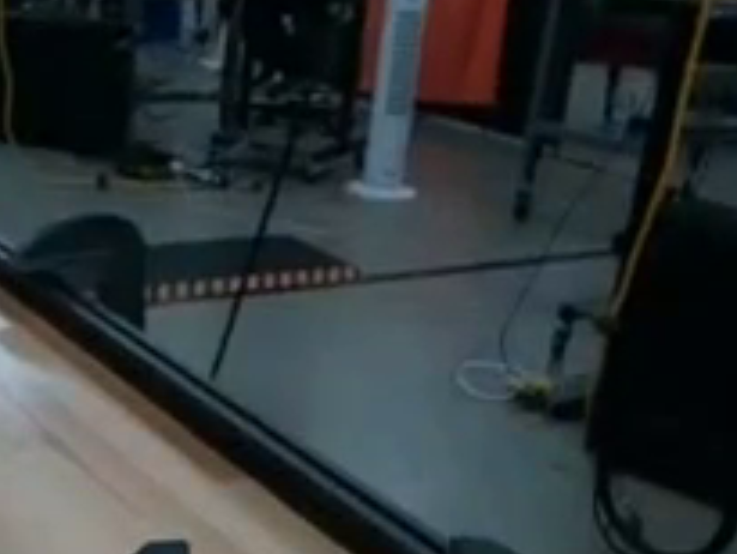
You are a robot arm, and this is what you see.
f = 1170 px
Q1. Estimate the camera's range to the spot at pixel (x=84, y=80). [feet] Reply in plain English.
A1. The distance from the camera to the spot at pixel (x=84, y=80) is 13.8 feet.

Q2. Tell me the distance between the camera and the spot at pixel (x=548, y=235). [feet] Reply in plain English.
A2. The spot at pixel (x=548, y=235) lies at roughly 13.3 feet from the camera.

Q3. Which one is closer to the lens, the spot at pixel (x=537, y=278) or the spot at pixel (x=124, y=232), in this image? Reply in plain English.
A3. For the spot at pixel (x=537, y=278) versus the spot at pixel (x=124, y=232), closer to the camera is the spot at pixel (x=124, y=232).

